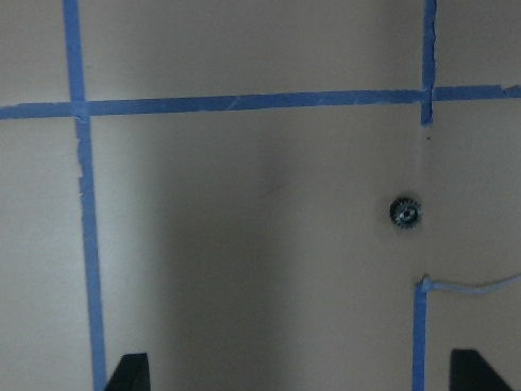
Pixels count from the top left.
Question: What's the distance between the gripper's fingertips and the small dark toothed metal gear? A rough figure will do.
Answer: 23 centimeters.

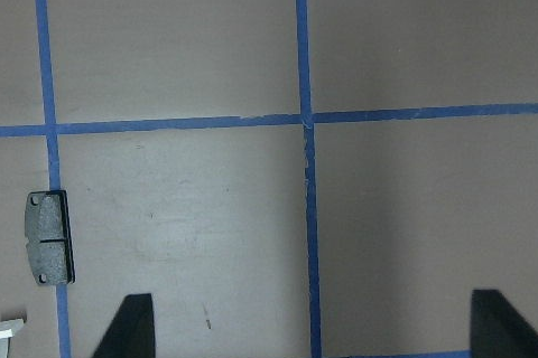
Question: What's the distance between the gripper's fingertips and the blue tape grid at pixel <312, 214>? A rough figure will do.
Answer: 34 centimeters.

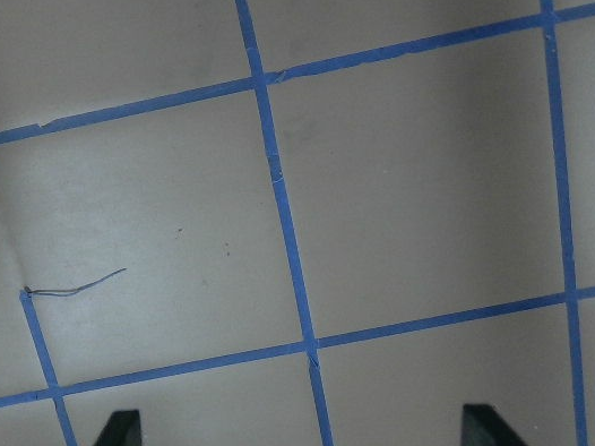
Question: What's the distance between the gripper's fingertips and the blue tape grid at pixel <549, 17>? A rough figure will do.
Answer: 41 centimeters.

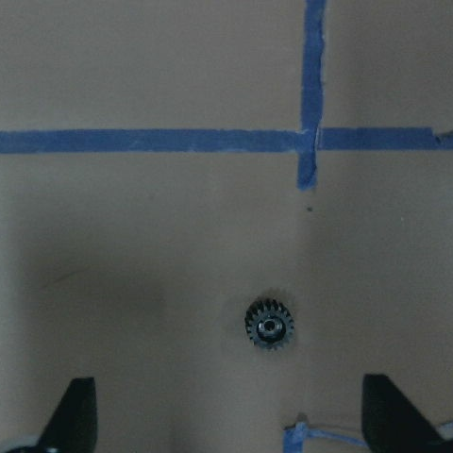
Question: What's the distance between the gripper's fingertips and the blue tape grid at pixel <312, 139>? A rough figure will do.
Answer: 11 centimeters.

